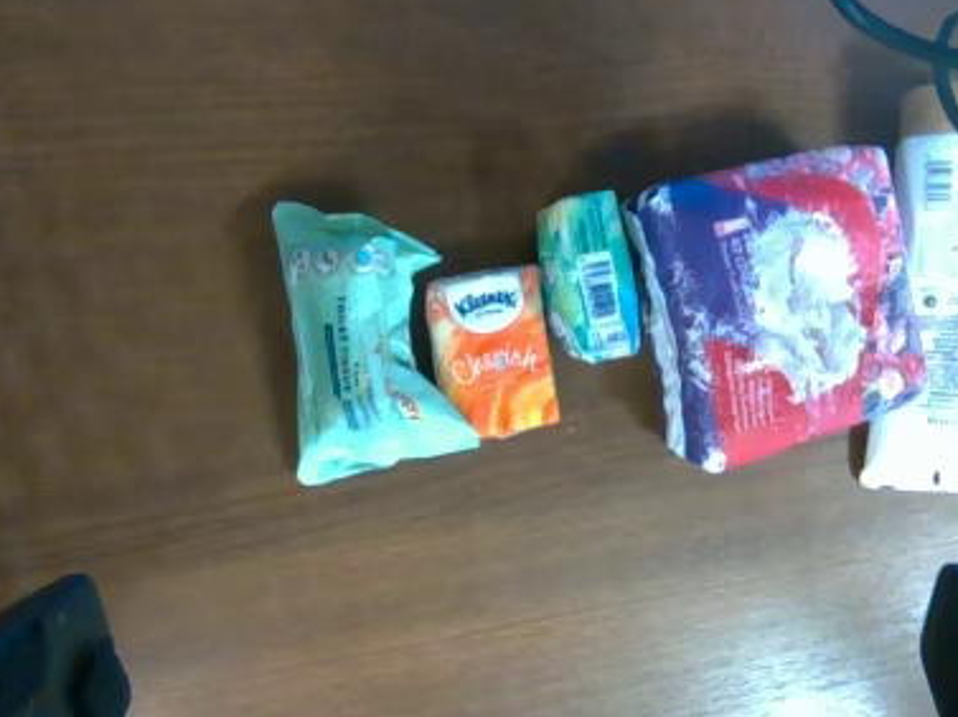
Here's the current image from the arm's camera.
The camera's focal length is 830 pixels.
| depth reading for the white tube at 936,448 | 43.3 cm |
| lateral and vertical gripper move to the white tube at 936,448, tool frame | 21.7 cm to the right; 17.7 cm down |
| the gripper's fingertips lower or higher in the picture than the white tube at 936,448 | lower |
